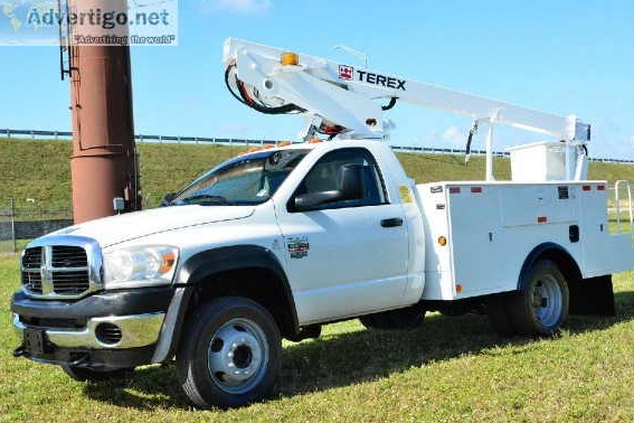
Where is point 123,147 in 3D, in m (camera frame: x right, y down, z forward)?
(-3.87, -1.29, 15.24)

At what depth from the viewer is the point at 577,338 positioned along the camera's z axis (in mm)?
7869

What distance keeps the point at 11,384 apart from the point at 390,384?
352cm

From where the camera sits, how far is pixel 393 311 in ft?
27.2

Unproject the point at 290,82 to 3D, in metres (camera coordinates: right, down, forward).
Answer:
(-0.37, -1.77, 10.40)

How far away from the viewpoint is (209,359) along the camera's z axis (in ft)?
18.6

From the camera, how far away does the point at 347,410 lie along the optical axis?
5.45m

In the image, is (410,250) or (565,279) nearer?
(410,250)

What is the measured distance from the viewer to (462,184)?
743 cm

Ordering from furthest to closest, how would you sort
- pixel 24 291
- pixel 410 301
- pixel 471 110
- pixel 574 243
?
pixel 471 110 → pixel 574 243 → pixel 410 301 → pixel 24 291

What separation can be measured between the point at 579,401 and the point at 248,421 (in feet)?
7.83

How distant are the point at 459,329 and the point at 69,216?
30.5 m

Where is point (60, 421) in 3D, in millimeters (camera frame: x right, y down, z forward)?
(-1922, 1574, 5706)

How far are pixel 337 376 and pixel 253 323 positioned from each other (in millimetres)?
1272

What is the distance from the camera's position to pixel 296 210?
20.8ft

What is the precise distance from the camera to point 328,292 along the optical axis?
6.43m

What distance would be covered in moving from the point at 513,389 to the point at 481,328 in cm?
326

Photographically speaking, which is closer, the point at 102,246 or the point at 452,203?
the point at 102,246

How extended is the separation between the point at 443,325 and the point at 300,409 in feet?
14.1

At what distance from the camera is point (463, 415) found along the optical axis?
5234mm

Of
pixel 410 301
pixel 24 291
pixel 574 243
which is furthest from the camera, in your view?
pixel 574 243

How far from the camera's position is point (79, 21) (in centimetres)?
1489

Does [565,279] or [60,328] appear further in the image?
[565,279]
